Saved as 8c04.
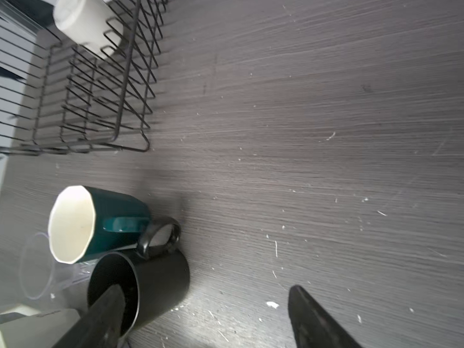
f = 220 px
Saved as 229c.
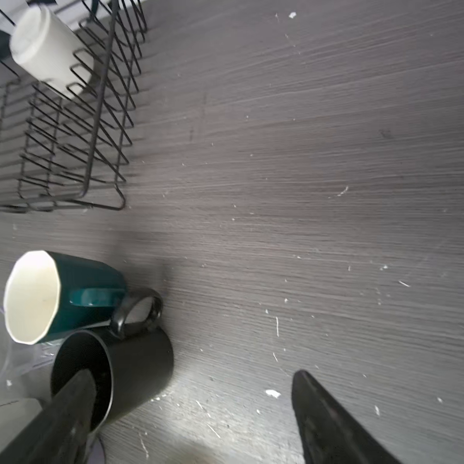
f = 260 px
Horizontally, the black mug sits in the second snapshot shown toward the left.
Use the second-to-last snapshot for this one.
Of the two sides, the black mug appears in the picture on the left.
